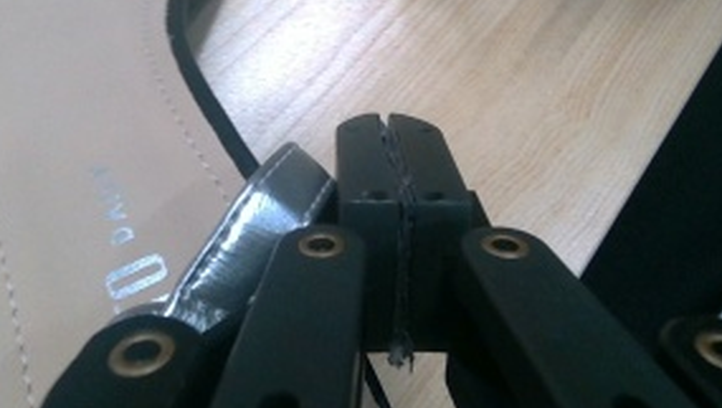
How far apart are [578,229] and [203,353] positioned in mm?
120

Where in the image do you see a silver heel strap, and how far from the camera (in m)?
[254, 219], 0.082 m

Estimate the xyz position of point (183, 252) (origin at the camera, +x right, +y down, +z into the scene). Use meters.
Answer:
(-0.028, 0.007, 0.086)

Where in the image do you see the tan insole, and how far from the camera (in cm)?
(39,120), 10.0 cm

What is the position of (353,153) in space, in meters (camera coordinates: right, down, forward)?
(-0.001, -0.009, 0.101)

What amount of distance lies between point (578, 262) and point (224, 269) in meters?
0.109

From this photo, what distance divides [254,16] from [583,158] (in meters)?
0.103

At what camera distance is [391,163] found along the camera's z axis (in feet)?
0.325

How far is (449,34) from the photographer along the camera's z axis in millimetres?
162

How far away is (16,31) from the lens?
112mm

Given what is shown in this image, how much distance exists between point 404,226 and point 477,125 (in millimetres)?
78

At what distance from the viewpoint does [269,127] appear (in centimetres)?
14.3

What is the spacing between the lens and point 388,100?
0.152 m

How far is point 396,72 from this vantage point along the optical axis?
0.155 meters

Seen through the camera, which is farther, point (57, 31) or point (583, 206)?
point (583, 206)

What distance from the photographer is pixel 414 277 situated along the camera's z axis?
87 millimetres

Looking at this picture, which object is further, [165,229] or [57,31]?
[57,31]

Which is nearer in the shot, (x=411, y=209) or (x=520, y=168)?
(x=411, y=209)

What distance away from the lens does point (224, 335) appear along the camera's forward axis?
72mm
